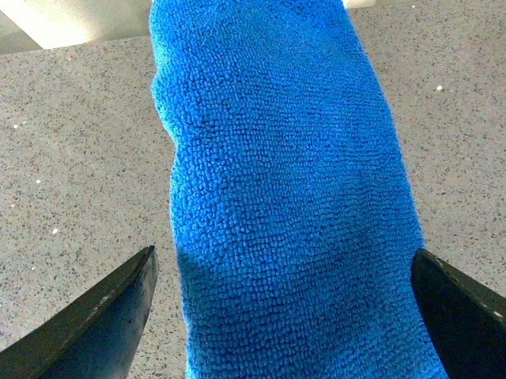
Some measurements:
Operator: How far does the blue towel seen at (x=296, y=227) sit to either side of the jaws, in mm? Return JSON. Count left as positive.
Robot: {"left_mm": -5}
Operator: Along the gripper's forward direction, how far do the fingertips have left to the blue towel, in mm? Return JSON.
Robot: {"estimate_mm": 7}
